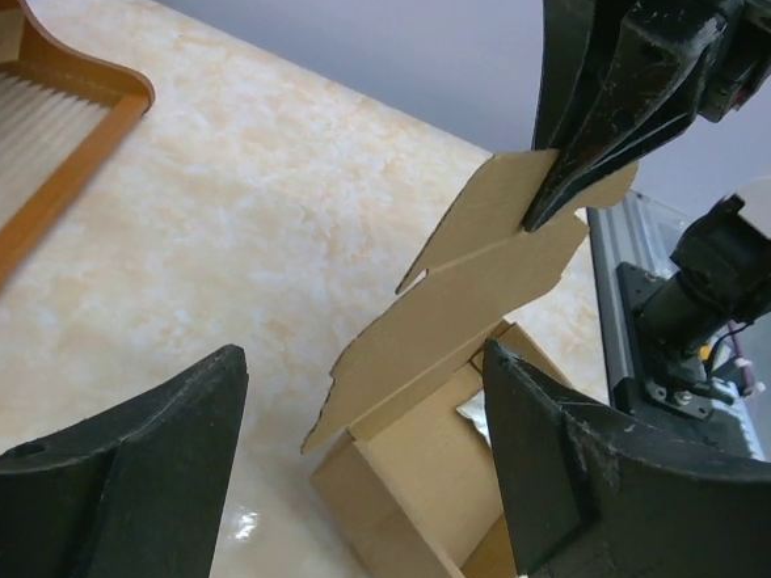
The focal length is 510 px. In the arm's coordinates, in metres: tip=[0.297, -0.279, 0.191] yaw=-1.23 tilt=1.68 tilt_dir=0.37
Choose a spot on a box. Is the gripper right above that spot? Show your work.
Box: pixel (396, 492)
Going straight down, the gripper lands at: (268, 561)
Gap right in the picture ≈ 0.046 m
Gap up in the picture ≈ 0.011 m
Picture right, in the arm's axes = (cos(yaw), sin(yaw)) = (cos(-1.23), sin(-1.23)) = (0.334, -0.942)
Picture up, in the arm's axes = (-sin(yaw), cos(yaw)) = (0.942, 0.334)
Move = gap right × picture right + gap up × picture up = 0.046 × (0.334, -0.942) + 0.011 × (0.942, 0.334) = (0.026, -0.040) m
Goal = tip + move = (0.297, -0.279) + (0.026, -0.040) = (0.323, -0.319) m
Length of the move = √(0.026² + (-0.040)²) = 0.048 m
Lined up (within 0.02 m)? 0.048 ≥ 0.02, so no
